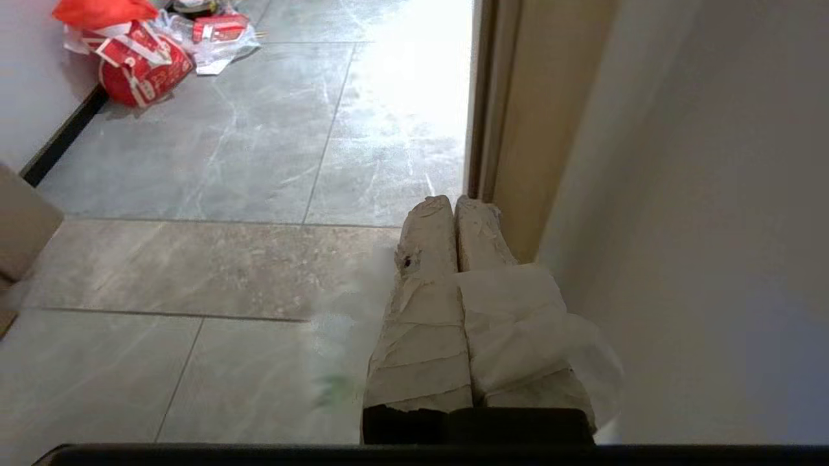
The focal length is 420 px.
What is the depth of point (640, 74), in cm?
38.2
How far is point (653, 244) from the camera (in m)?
0.39
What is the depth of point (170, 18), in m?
1.50
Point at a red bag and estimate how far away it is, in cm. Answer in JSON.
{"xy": [145, 65], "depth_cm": 120.1}
